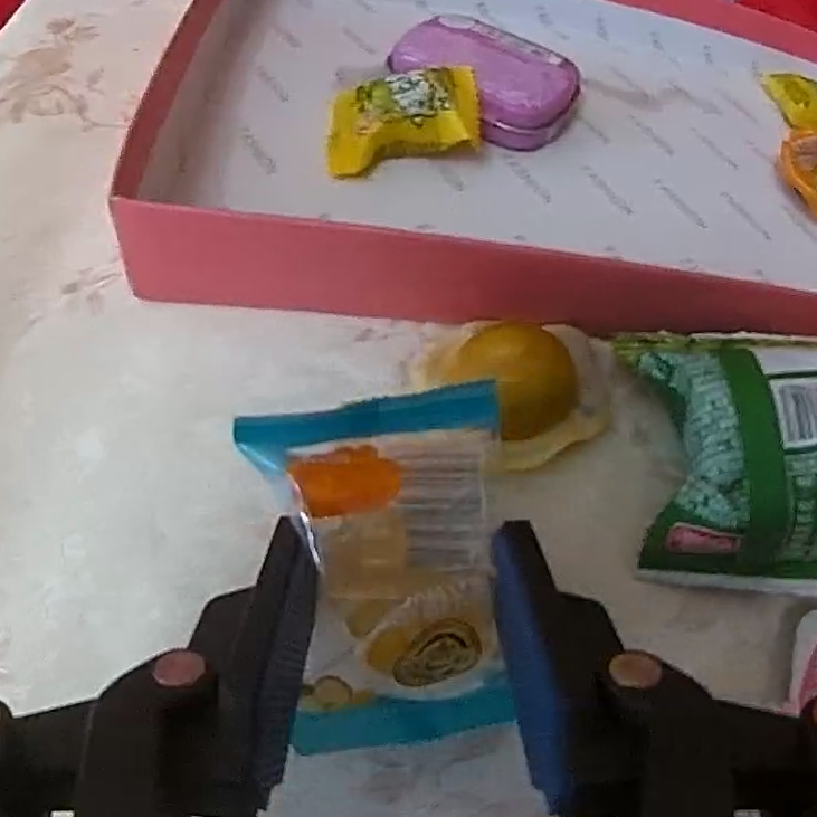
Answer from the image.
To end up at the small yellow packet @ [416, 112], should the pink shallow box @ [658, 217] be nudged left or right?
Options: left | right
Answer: left
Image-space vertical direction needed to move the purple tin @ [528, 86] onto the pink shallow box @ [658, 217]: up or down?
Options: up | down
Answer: down
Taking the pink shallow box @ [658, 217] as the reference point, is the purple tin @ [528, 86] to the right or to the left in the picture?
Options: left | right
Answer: left
